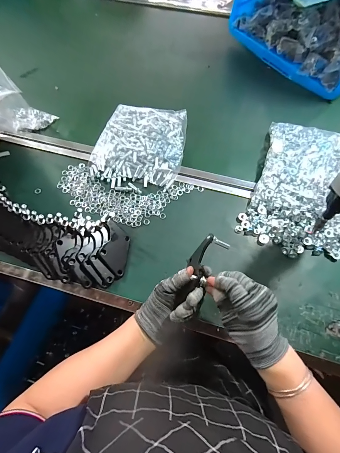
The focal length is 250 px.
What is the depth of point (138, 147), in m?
0.561
